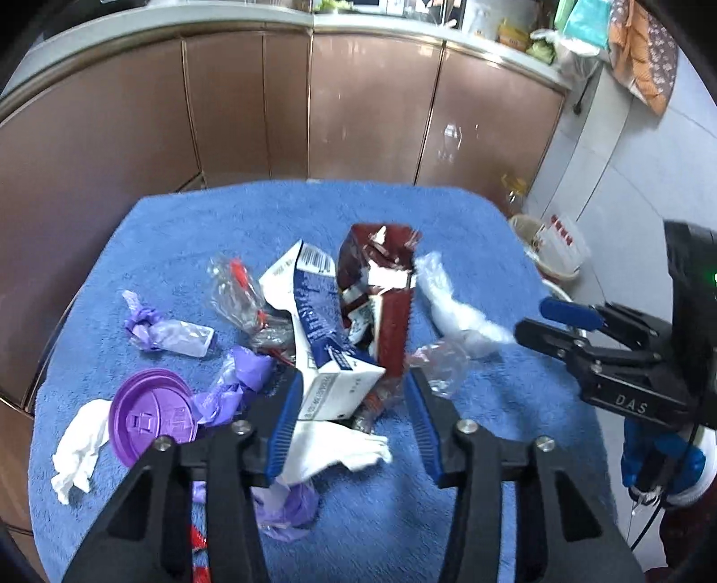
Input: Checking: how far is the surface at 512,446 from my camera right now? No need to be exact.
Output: Roughly 7 cm
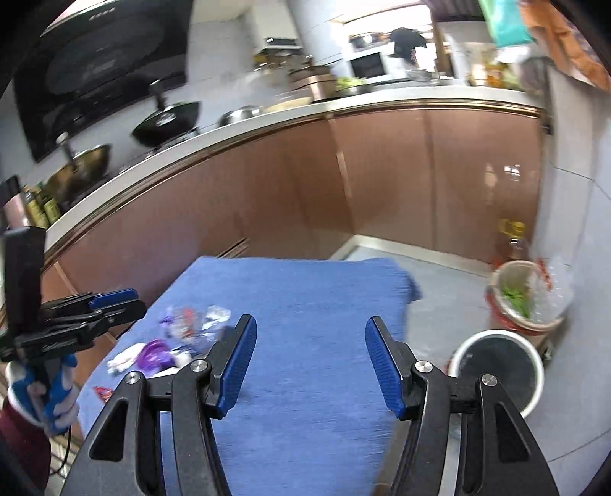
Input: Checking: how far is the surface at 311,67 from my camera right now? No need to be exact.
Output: Roughly 104 cm
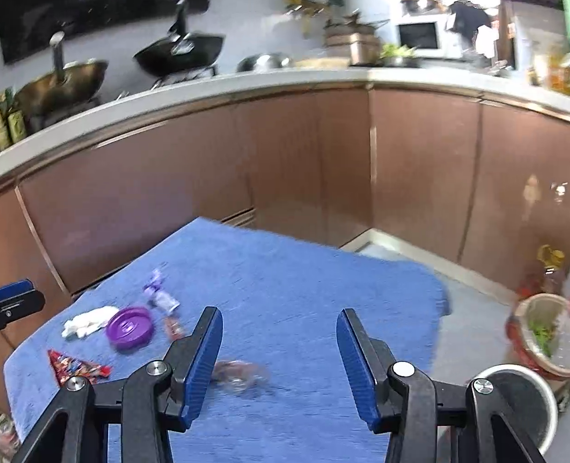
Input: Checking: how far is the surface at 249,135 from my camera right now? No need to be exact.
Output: Roughly 74 cm
